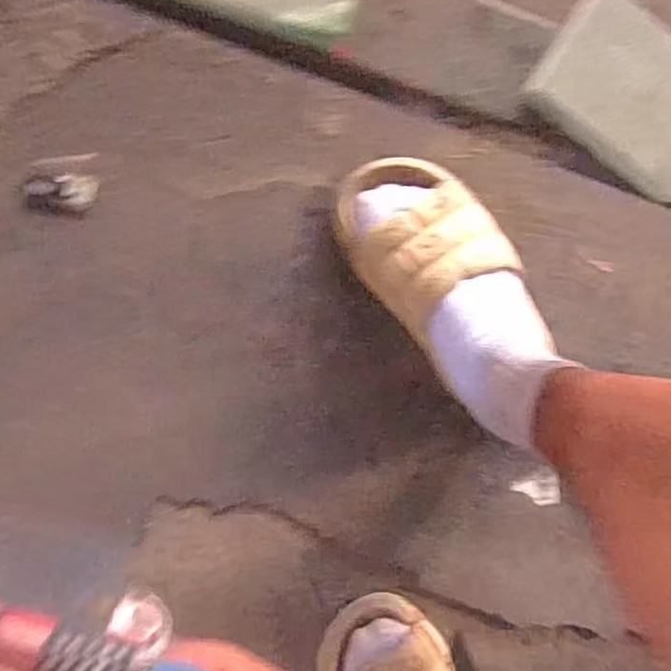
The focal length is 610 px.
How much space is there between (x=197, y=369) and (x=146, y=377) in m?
0.044

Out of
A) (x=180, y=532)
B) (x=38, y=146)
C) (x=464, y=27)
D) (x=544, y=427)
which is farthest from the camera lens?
(x=180, y=532)

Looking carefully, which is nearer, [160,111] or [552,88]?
[552,88]

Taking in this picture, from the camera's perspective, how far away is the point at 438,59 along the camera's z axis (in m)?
0.311

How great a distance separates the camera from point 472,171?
1.709 feet

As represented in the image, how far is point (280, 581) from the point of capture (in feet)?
1.864

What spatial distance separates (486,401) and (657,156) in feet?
0.675

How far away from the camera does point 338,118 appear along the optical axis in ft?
1.615

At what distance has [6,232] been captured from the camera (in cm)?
48.3

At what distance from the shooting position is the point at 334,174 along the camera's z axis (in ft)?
1.672

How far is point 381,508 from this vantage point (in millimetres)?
572

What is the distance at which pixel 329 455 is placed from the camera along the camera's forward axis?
55.9 centimetres

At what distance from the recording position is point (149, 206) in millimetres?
510

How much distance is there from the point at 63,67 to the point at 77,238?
0.138 meters

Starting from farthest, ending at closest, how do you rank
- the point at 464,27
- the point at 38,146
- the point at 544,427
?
the point at 38,146 > the point at 544,427 > the point at 464,27

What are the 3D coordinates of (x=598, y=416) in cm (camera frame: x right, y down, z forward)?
(14.1, 4.2, 34.1)

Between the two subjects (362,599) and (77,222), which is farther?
(362,599)

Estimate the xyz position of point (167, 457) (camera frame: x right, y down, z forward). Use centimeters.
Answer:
(-14.6, 10.4, 53.7)

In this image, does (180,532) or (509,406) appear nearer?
(509,406)

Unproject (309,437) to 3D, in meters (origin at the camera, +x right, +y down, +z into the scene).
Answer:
(-0.024, 0.089, 0.557)

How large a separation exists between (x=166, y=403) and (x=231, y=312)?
9.6 centimetres

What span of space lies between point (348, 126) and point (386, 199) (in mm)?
72

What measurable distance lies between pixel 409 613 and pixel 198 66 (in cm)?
50.6
